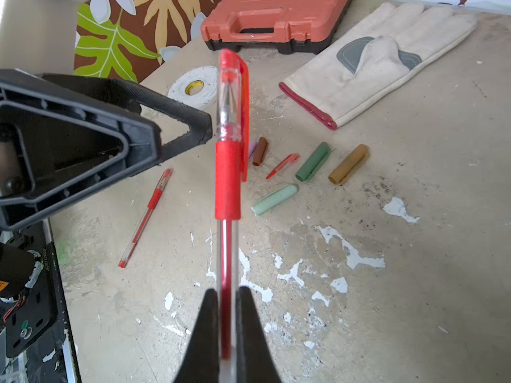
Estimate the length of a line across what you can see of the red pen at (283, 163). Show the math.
True size ≈ 4.7 cm
Opposite edges: (268, 174), (298, 154)
Apparent size = √((298 − 268)² + (174 − 154)²) = 36 px
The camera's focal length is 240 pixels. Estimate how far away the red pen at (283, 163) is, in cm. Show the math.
Depth = focal length × true size ÷ apparent size = 240 × 4.7 ÷ 36 = 31.3 cm
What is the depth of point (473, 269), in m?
0.212
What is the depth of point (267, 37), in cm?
43.9
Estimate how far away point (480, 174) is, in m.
0.247
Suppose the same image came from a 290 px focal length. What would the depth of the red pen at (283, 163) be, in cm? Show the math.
Depth = focal length × true size ÷ apparent size = 290 × 4.7 ÷ 36 = 37.9 cm
